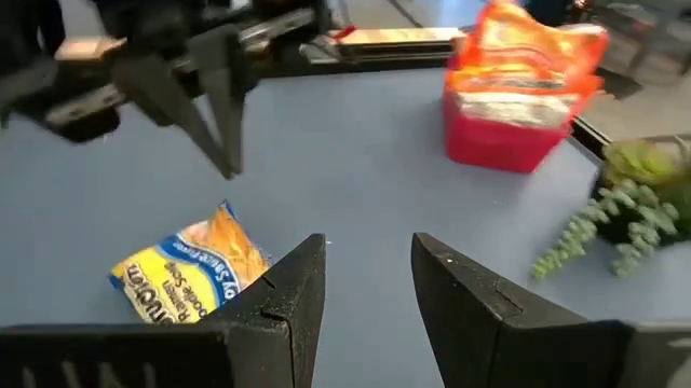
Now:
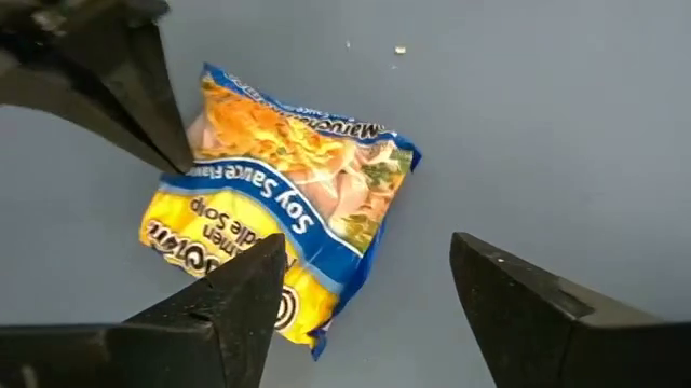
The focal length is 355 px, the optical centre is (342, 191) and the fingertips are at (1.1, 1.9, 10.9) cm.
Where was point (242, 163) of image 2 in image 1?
[214, 256]
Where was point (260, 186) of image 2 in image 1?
[218, 273]
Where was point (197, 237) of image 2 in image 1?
[157, 284]
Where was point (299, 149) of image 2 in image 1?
[251, 264]
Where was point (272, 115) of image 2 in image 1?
[246, 241]
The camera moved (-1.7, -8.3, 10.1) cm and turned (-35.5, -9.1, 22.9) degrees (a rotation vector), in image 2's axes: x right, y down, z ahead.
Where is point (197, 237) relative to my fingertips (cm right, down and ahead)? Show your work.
In image 1: (157, 284)
Lens distortion: small
Corrected for the turn = (157, 284) rotated by (35.5, 9.1, -22.9) degrees = (230, 114)
Disparity in y = 114 - 237 = -123 px
Pixels from centre = 114 - 191 = -77 px
Depth = (focal length × move down - pixels from centre × move ahead) / disparity = (355 × (-8.3) - (-77) × 10.1) / (-123) = (-2946.5 - (-777.7)) / (-123) = -2168.8 / (-123) = 17.6 cm
Right of the camera = (x - centre x) × depth / focal length = (197 - 342) × 17.6 / 355 = -7.2 cm
Down from the camera = (y - centre y) × depth / focal length = (237 - 191) × 17.6 / 355 = 2.3 cm
Offset = (right, down, depth) - fingertips = (-7.2, 2.3, 17.6) - (1.1, 1.9, 10.9) = (-8.3, 0.4, 6.7) cm
Is that point where the fingertips would close? no
